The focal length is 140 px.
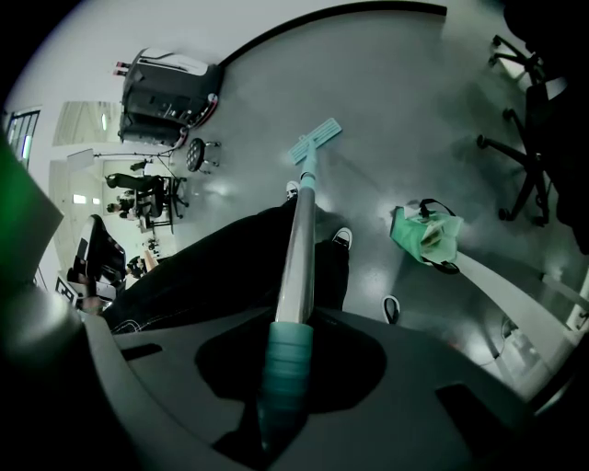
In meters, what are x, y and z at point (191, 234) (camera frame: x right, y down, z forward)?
(-1.567, -0.052, 1.847)

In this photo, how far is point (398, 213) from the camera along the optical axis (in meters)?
0.564

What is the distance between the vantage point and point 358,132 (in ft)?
2.019

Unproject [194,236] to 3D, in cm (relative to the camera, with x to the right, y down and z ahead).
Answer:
(-147.6, -1.0, 180.3)

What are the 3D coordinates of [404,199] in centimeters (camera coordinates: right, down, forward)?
(55.5, -19.4, 58.2)

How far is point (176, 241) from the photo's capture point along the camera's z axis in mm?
2422

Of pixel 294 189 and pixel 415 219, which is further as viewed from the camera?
pixel 294 189

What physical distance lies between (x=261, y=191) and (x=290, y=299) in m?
1.024

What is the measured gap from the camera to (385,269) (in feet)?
2.263

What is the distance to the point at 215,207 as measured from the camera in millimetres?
1363

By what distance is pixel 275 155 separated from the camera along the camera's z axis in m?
0.891

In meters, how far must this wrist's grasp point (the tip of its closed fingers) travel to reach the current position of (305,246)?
0.050

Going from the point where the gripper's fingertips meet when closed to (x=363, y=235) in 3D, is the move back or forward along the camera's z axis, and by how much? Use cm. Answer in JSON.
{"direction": "forward", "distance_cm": 61.9}

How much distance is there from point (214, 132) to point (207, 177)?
50.5 cm

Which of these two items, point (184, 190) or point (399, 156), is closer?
point (399, 156)

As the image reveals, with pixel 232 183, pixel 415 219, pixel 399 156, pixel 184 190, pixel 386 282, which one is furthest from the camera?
pixel 184 190

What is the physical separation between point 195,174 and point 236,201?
983 millimetres

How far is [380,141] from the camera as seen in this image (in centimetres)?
57.2

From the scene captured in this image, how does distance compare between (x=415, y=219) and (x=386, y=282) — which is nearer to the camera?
(x=415, y=219)

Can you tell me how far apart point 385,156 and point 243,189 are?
1.036 meters

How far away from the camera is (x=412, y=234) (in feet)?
1.474

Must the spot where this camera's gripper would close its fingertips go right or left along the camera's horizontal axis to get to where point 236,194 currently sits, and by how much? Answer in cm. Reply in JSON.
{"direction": "left", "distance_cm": 51.4}

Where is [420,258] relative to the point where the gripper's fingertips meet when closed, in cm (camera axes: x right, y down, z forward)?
(47.2, 2.3, 30.2)

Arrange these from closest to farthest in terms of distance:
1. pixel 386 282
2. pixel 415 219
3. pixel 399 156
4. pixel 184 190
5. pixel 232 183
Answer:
1. pixel 415 219
2. pixel 399 156
3. pixel 386 282
4. pixel 232 183
5. pixel 184 190

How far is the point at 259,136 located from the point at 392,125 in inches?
35.39

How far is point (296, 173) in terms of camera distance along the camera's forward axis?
0.843 metres

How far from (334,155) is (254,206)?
691mm
